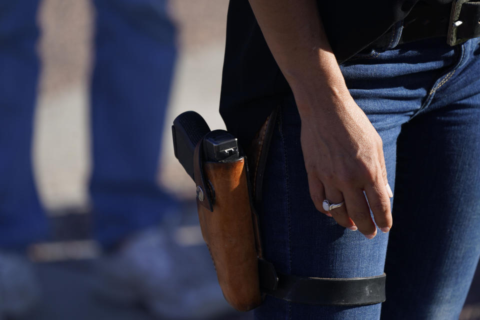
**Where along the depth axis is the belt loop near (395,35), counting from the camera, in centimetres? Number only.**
93.2

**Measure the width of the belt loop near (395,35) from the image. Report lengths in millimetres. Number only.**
12

